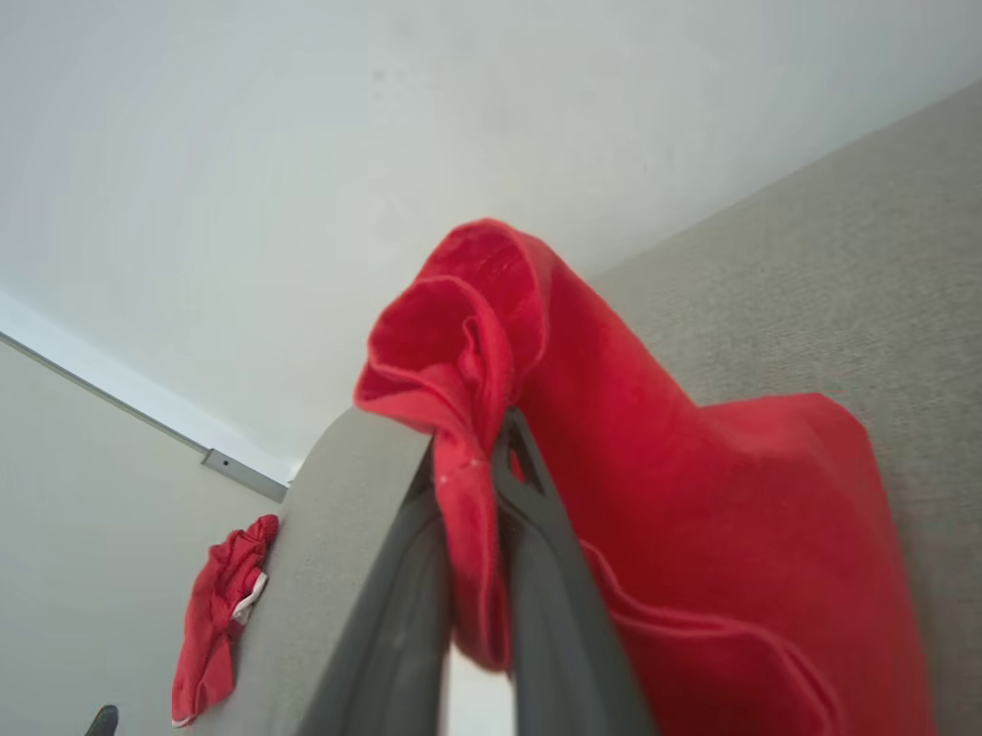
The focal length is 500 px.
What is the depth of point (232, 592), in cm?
52.6
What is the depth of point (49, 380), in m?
1.039
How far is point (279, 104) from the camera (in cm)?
53.1
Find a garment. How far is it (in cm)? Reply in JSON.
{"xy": [233, 579], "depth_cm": 53.8}
